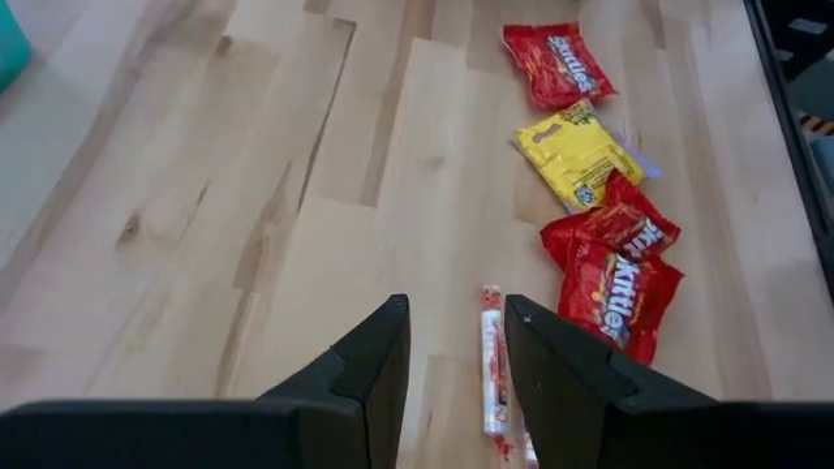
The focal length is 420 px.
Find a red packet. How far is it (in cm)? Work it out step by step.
Position in the image: (618, 291)
Edge pixels: (565, 279), (662, 315)
Size in pixels = √((662 − 565)² + (315 − 279)²) = 103 px
Real size ≈ 6.2 cm
Distance from the camera = focal length × real size / size in pixels = 420 × 6.2 / 103 = 25.3 cm
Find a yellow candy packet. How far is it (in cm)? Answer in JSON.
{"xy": [568, 145], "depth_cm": 28.5}
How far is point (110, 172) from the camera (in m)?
0.239
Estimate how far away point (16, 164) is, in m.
0.232
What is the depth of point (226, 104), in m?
0.270
